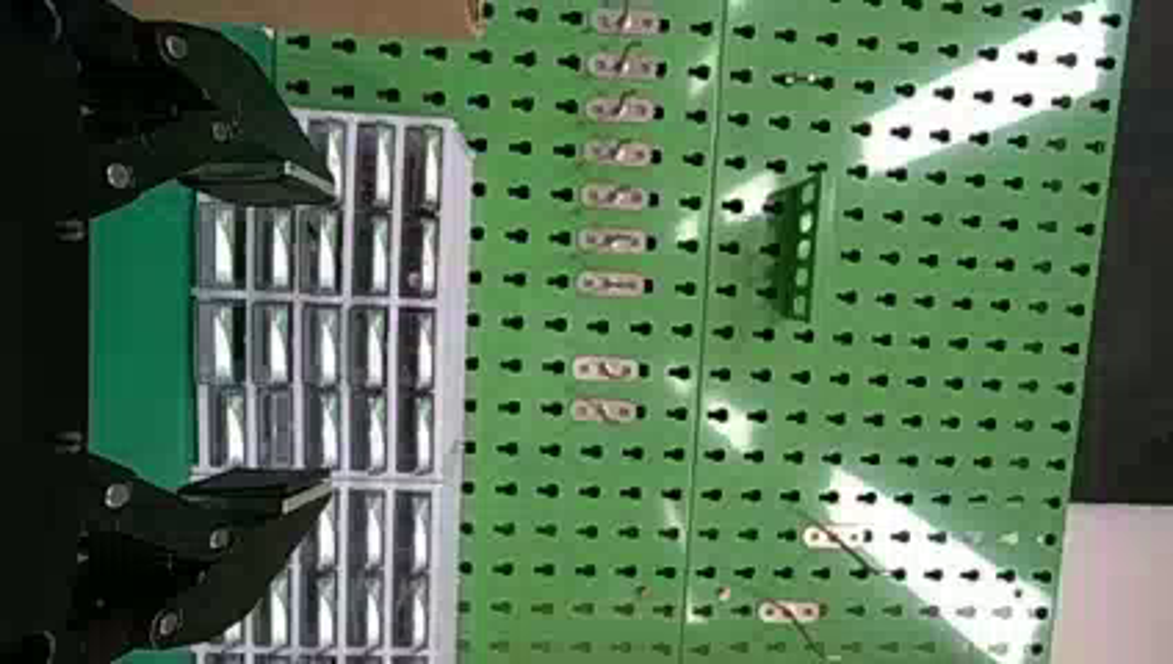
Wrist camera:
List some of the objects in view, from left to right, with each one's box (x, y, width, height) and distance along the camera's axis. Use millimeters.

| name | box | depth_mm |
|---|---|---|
| green tool holder | [277, 0, 852, 664] | 854 |
| metal hook plate | [573, 398, 66, 25] | 844 |
| metal hook plate | [573, 357, 66, 25] | 839 |
| metal hook plate | [578, 230, 72, 25] | 829 |
| green pegboard | [683, 0, 443, 664] | 855 |

